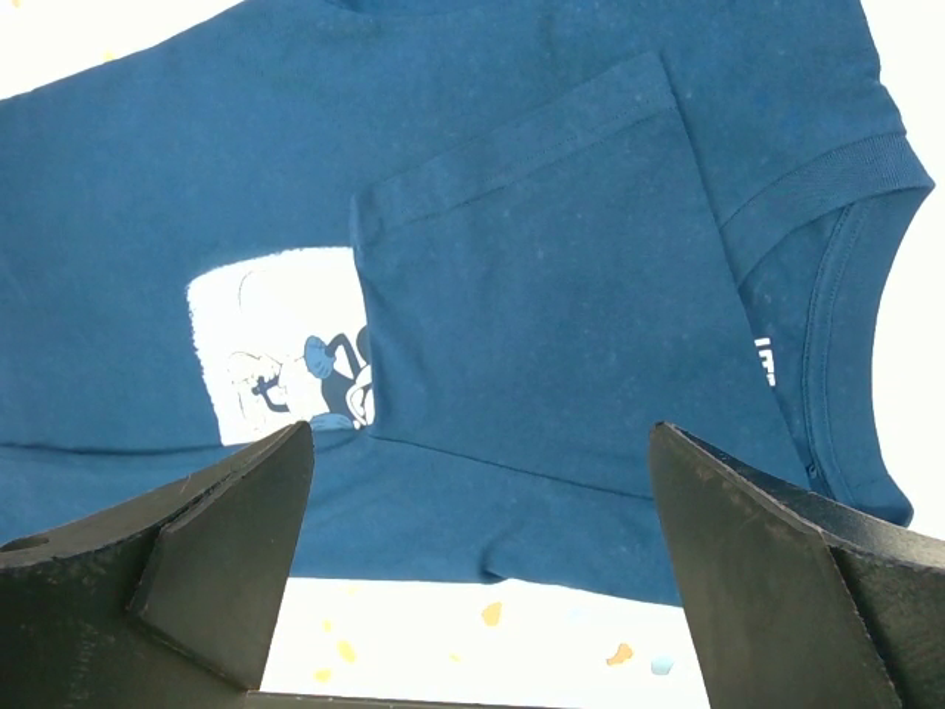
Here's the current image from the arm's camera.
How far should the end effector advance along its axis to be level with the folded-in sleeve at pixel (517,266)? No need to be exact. 13 cm
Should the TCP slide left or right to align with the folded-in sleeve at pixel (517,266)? right
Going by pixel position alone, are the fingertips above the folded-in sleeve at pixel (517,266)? no
